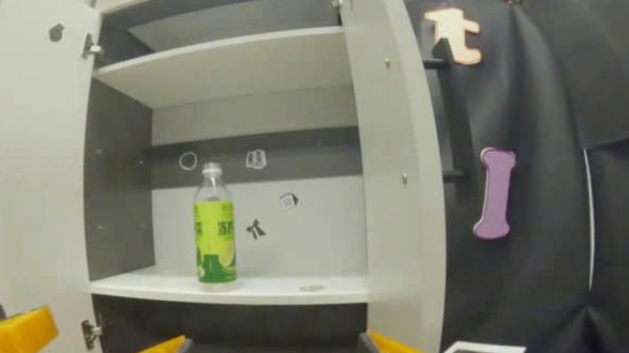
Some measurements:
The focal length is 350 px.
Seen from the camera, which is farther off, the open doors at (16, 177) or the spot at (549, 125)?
The spot at (549, 125).
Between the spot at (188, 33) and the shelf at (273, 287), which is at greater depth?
The spot at (188, 33).
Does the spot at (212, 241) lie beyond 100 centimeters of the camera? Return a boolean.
False
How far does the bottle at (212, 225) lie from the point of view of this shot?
48.7 centimeters.
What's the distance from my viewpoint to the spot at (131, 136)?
66.4 centimeters.
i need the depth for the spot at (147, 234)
70.8 centimeters.
